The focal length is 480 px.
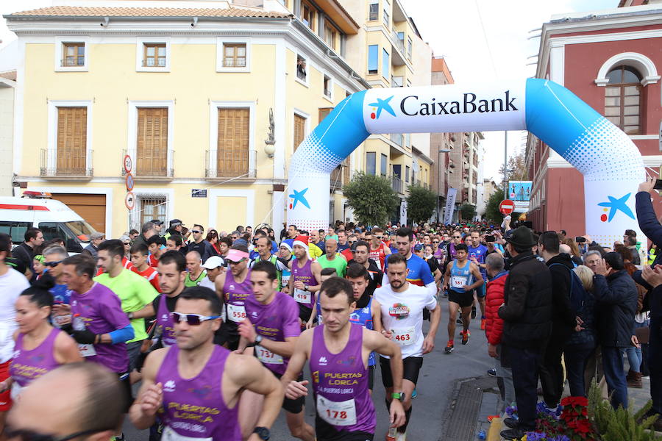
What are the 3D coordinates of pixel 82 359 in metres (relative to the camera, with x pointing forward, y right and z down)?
(3.83, -2.00, 1.12)

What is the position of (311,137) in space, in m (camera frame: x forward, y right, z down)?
(13.62, -0.56, -2.39)

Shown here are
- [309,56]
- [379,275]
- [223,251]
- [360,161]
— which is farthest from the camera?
[360,161]

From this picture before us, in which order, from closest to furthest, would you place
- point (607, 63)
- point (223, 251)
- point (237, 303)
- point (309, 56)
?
point (237, 303)
point (223, 251)
point (607, 63)
point (309, 56)

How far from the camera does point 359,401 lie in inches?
129

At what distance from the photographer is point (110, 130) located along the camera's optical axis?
19.6 metres

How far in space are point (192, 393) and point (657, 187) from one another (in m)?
4.88

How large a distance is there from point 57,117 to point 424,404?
20.0 m

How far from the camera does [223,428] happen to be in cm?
255

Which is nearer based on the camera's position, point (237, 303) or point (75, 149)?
point (237, 303)

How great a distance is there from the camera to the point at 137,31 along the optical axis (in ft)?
63.4

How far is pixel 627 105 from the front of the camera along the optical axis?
1727cm

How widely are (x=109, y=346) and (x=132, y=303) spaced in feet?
2.12

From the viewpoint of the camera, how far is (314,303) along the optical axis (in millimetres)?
6656

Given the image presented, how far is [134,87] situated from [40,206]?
9.00 m

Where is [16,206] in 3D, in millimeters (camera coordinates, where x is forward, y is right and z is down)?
(11961, -7895, -342)

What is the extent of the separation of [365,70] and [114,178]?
15.9 metres

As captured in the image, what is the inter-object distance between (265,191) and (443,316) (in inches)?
421

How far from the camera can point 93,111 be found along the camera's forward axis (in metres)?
19.6

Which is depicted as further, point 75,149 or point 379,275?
point 75,149

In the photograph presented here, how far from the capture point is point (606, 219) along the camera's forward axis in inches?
421

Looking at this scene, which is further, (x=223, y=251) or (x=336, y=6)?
(x=336, y=6)

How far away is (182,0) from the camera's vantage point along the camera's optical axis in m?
20.8
